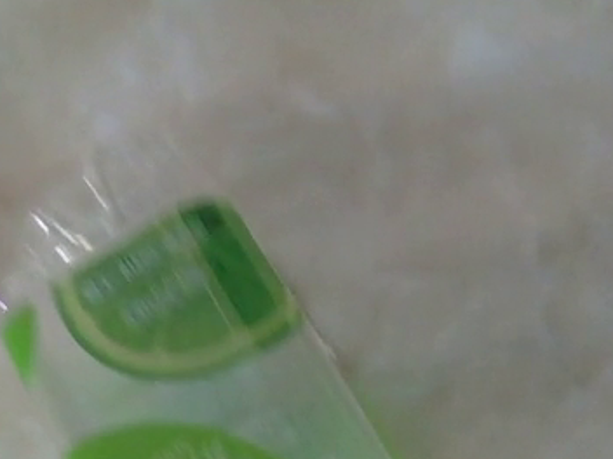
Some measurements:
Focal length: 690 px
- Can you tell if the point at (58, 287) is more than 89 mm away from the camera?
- Yes.
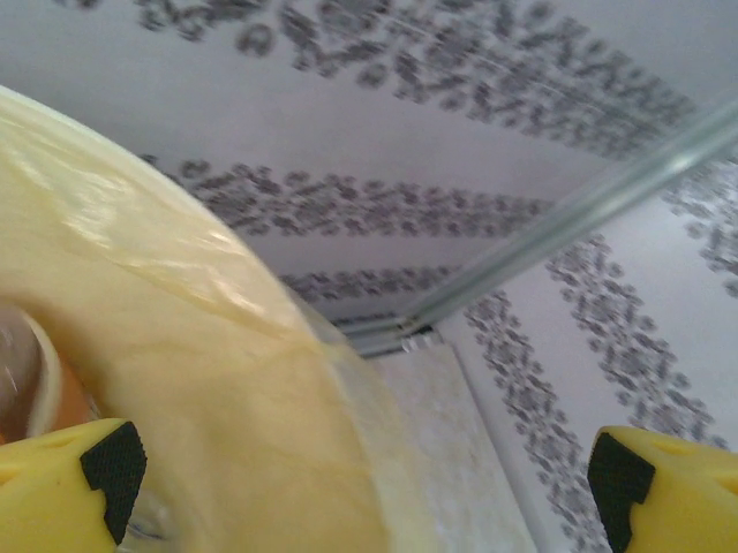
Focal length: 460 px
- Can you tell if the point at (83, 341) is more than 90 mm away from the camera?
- Yes.
